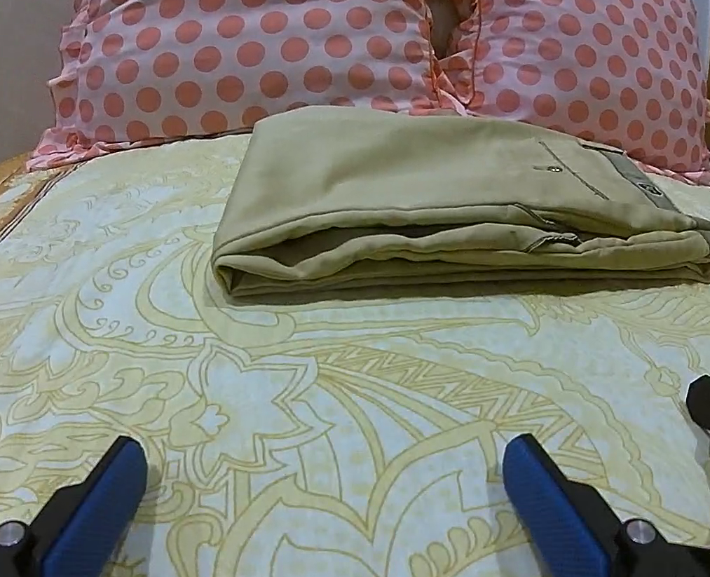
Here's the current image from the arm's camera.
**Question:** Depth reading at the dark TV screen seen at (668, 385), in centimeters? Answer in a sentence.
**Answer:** There isn't a dark TV screen in this view.

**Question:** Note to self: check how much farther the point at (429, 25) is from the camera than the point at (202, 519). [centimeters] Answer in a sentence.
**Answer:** It's 36.3 centimetres deeper.

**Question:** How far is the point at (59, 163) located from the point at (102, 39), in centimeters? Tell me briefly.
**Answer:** 14.7 centimetres

